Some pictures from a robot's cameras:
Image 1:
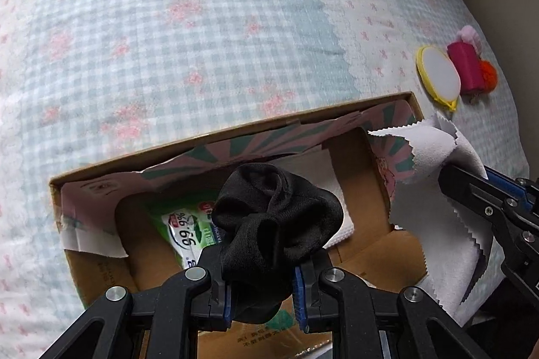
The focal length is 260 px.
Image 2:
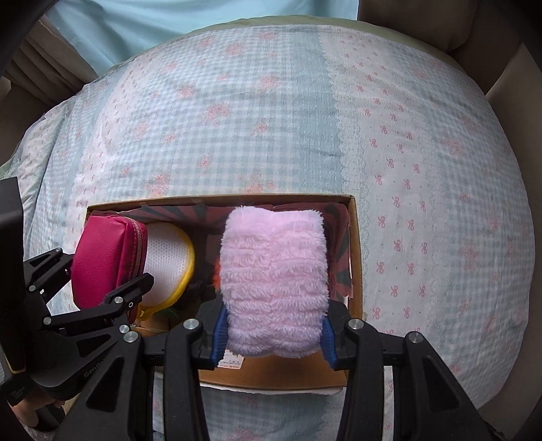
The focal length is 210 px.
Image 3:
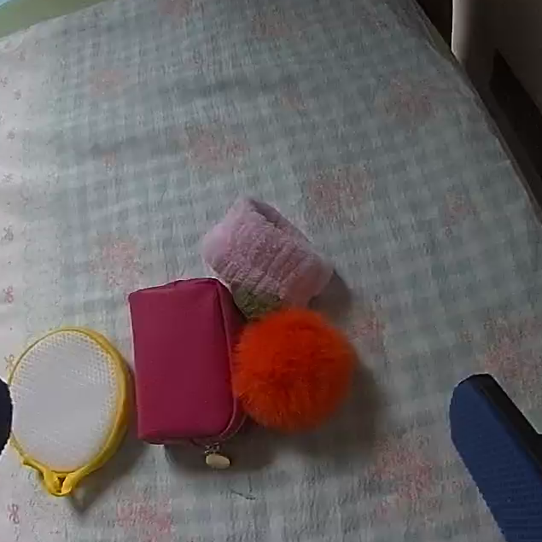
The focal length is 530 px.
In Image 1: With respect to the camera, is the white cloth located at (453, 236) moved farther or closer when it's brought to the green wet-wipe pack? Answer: farther
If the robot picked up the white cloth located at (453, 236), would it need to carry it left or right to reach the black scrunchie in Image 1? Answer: left
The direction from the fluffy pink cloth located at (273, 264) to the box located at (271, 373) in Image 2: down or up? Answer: down
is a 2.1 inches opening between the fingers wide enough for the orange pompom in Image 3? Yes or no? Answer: no
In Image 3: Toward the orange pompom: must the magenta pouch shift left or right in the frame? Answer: right
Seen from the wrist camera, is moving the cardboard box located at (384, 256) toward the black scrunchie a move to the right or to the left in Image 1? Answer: left
